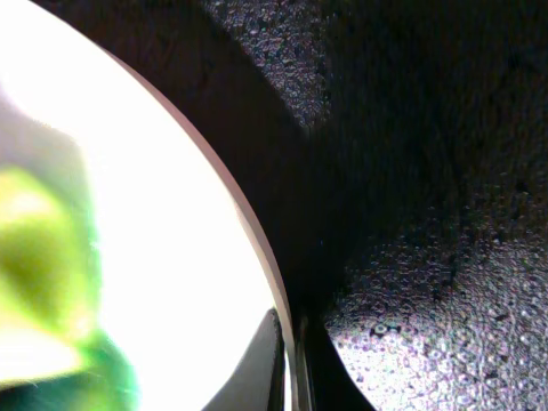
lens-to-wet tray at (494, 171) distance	3 inches
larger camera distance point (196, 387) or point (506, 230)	Point (196, 387)
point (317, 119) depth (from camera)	3 inches
